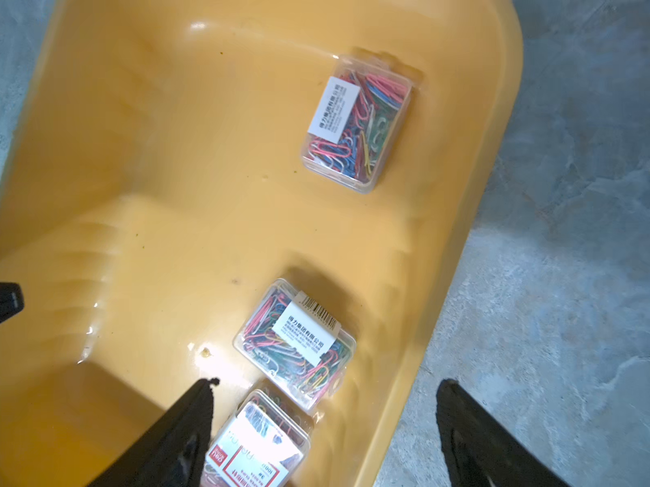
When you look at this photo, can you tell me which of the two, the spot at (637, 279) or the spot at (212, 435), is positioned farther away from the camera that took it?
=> spot at (212, 435)
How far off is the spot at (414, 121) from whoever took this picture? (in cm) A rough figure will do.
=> 18
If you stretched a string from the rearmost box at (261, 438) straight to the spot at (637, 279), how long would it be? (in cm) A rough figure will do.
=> 25
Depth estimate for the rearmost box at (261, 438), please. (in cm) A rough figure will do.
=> 19
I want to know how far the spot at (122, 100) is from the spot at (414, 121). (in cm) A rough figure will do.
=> 22
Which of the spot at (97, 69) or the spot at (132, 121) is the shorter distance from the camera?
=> spot at (97, 69)
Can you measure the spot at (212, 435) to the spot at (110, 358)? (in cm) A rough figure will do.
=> 11
